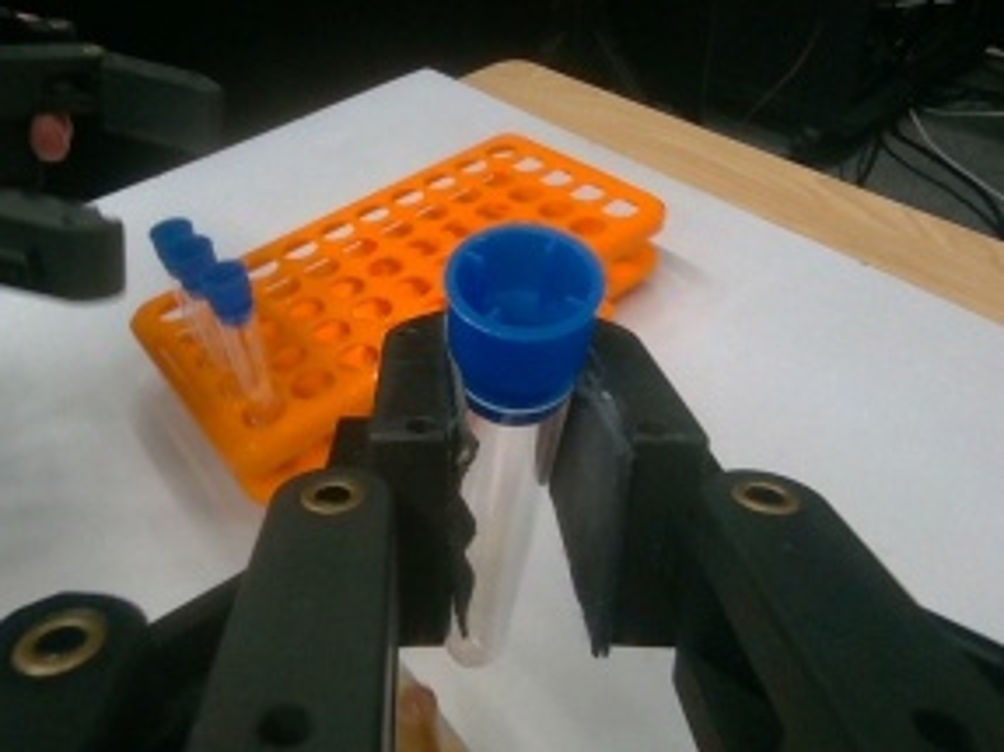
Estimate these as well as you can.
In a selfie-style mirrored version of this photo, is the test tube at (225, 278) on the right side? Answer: Yes.
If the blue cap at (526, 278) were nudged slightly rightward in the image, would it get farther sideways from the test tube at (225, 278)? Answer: Yes.
